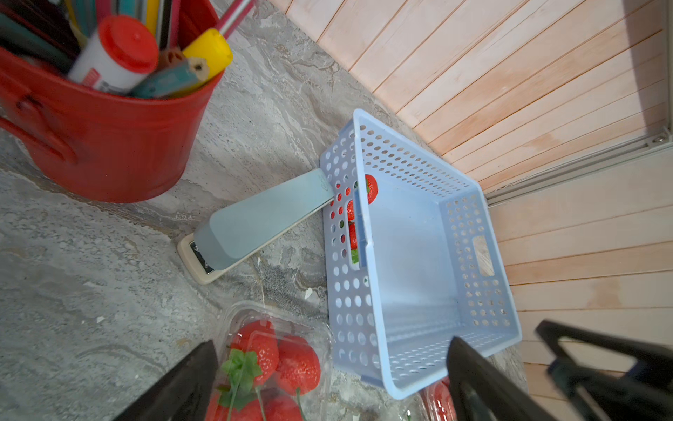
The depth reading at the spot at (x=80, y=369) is 138 mm.
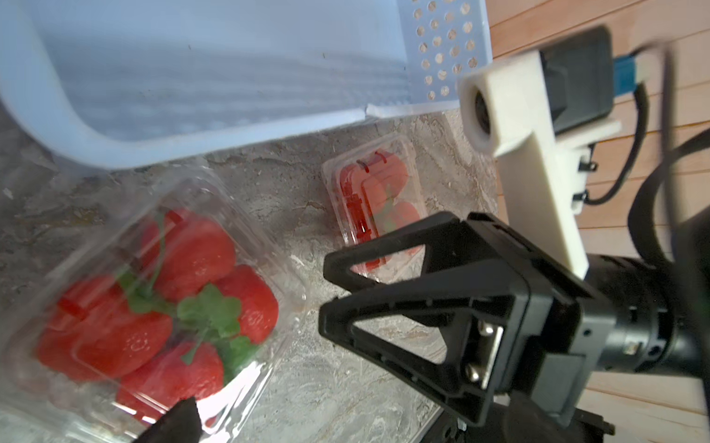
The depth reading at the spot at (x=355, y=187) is 217 mm.
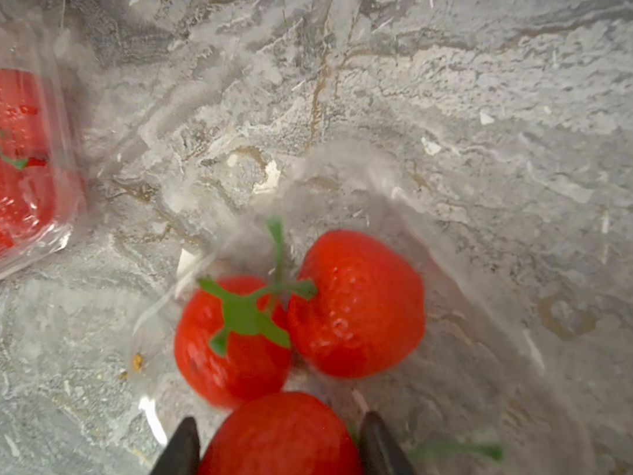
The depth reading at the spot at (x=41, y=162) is 147 mm.
